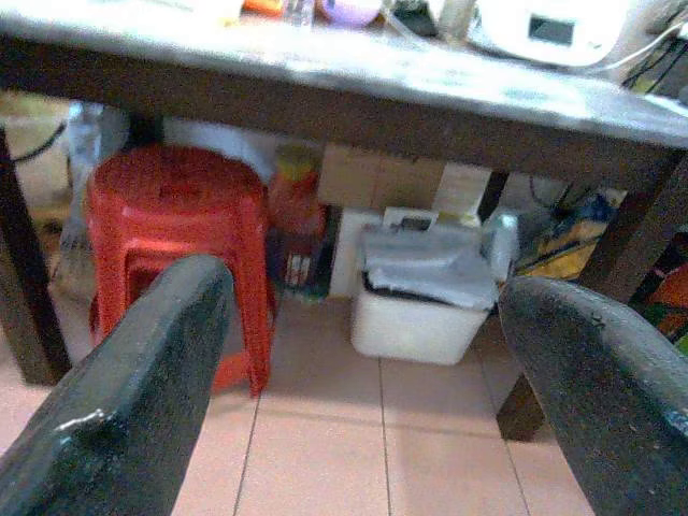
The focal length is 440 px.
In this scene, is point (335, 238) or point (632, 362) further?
point (335, 238)

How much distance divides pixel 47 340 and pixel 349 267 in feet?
2.27

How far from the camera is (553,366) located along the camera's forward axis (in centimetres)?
8.6

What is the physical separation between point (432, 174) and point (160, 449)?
1053 mm

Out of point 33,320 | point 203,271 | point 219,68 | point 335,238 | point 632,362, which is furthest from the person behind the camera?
point 335,238

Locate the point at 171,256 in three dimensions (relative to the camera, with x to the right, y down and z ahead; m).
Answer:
(-0.272, -0.001, 0.673)

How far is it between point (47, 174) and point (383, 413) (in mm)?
999

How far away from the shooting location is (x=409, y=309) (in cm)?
98.2

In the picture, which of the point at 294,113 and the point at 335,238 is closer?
the point at 294,113

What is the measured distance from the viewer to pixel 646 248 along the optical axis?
0.66 m

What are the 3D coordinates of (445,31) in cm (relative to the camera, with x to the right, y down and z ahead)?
(22.4, -51.7, 99.6)

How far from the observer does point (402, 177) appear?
106.7cm

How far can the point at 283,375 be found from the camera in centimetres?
99.0

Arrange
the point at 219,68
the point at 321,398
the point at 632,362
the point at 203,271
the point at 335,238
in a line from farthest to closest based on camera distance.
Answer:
1. the point at 335,238
2. the point at 321,398
3. the point at 219,68
4. the point at 203,271
5. the point at 632,362

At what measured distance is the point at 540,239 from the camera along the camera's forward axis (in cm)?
110.5

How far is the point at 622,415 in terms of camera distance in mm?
67

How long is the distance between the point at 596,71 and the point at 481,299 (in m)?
0.52

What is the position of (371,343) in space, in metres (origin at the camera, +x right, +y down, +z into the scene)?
(0.057, 0.210, 1.064)

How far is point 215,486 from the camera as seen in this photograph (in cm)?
78.3

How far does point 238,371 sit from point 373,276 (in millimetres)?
341

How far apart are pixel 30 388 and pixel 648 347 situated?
108.2 centimetres

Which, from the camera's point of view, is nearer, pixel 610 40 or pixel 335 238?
pixel 610 40

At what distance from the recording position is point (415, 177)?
1.07 meters
